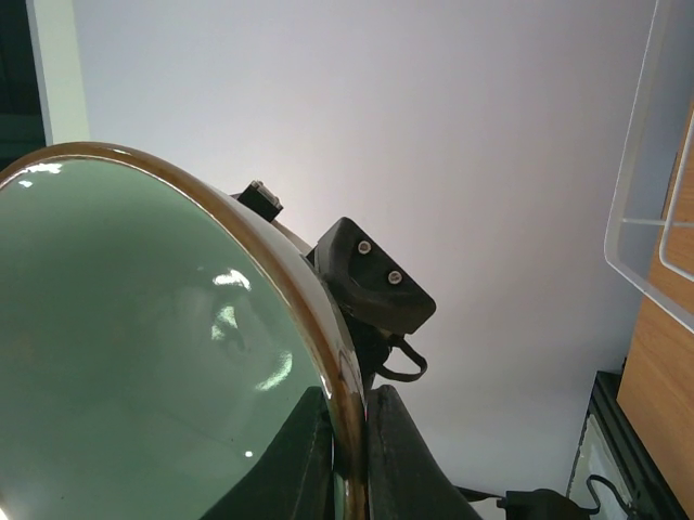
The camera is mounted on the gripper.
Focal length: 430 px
(1) depth check: the spot at pixel (459, 138) vs the spot at pixel (159, 259), which is farther
Solution: The spot at pixel (459, 138), I'd say.
(2) For the spot at pixel (22, 167) and the spot at pixel (420, 242), which is farther from the camera?
Solution: The spot at pixel (420, 242) is the more distant one.
(3) What's the spatial distance between the spot at pixel (151, 189) and the spot at pixel (420, 242)?
Solution: About 60cm apart.
(4) How far away from the viewer does the spot at pixel (273, 469) sit?
Solution: Maybe 6cm.
(5) Checking: how far is the spot at pixel (151, 189) from my camera right now?
Solution: The camera is 10cm from the spot at pixel (151, 189).
(6) Camera-to-spot at pixel (450, 433) range?
Solution: Approximately 76cm.
(7) Estimate the distance that separates the spot at pixel (22, 167) and the spot at pixel (273, 469).
Solution: Looks like 9cm.
